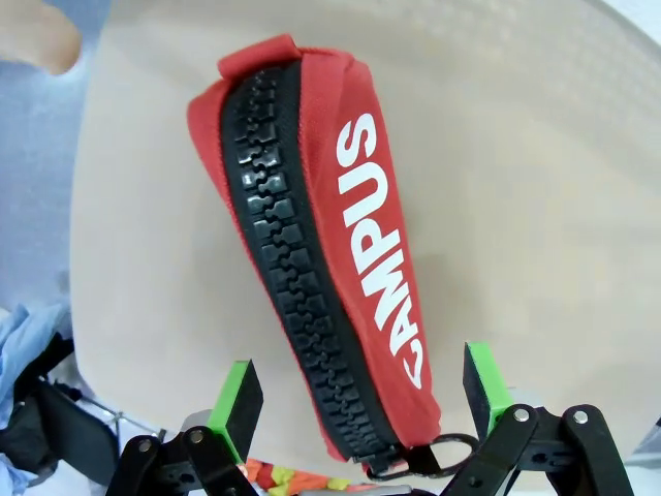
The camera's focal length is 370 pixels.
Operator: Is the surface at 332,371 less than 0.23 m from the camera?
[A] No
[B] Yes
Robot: B
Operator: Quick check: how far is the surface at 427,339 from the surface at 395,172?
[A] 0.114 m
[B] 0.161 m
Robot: A
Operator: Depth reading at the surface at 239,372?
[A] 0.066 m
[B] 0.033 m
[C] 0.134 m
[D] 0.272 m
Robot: C
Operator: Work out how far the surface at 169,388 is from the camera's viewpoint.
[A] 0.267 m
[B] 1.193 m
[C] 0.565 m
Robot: A
